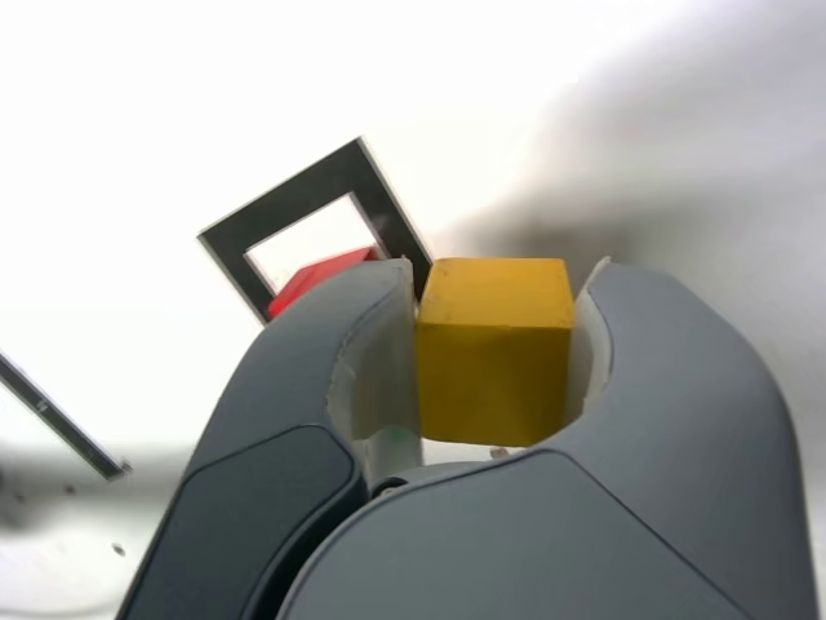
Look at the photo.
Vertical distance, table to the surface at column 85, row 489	0mm
